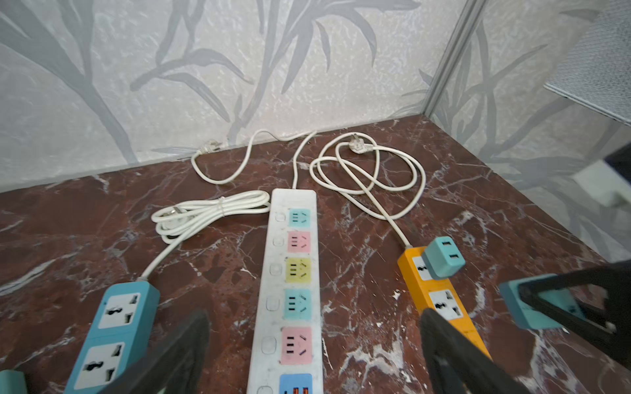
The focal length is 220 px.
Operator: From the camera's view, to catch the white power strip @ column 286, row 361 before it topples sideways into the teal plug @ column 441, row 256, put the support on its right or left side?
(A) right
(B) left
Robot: (A)
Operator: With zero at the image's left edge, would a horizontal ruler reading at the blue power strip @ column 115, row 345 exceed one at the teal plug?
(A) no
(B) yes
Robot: (A)
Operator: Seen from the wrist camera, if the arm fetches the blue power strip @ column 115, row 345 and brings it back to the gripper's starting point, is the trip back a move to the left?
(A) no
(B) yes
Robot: (A)
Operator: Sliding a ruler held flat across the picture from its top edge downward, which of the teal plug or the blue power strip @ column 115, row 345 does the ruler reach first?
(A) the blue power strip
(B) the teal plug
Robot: (B)
